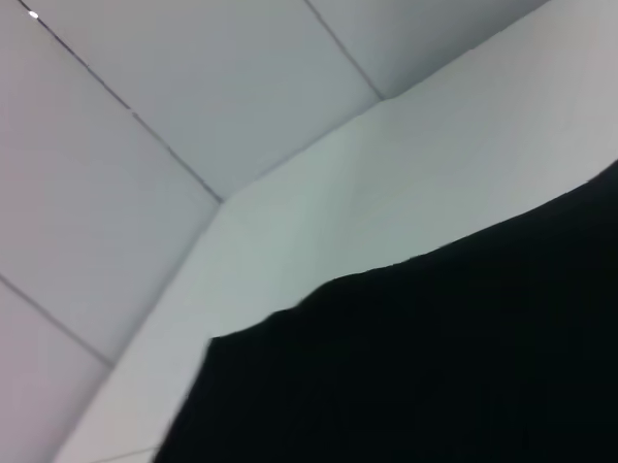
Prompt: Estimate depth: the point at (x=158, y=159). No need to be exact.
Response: About 115 cm from the camera.

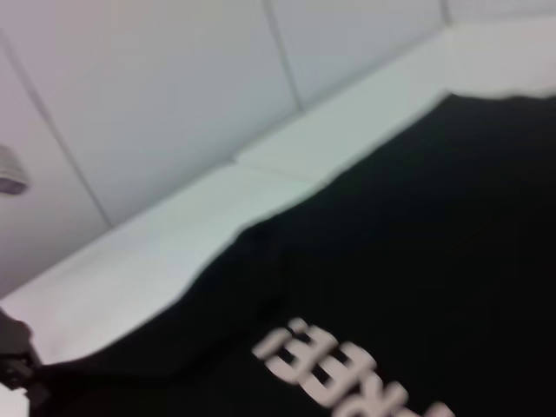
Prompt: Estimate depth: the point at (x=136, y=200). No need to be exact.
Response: About 87 cm from the camera.

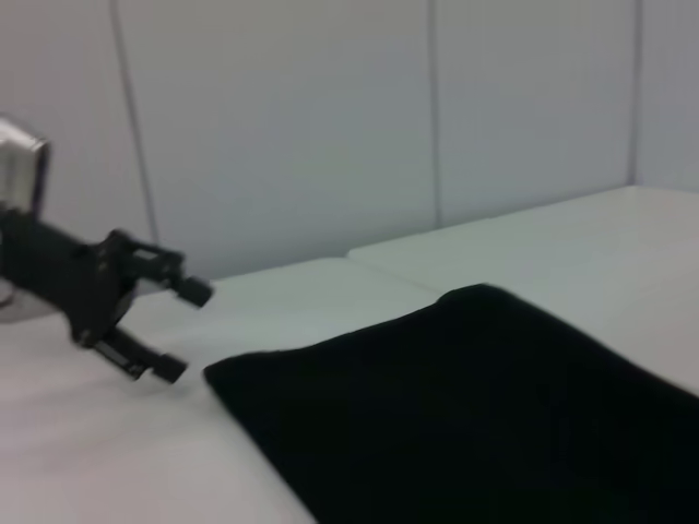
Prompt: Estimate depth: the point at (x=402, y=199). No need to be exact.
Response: About 92 cm from the camera.

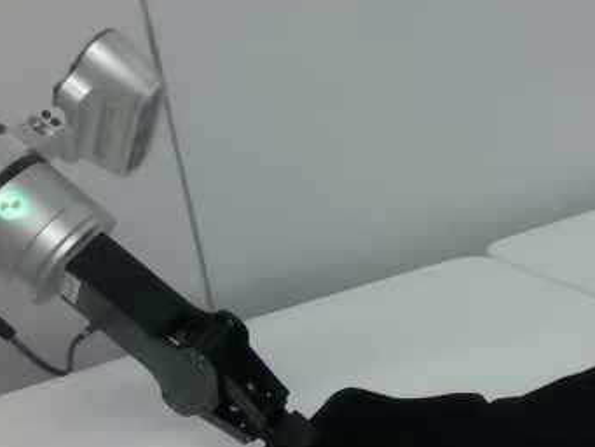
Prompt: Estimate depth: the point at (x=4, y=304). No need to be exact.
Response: About 80 cm from the camera.

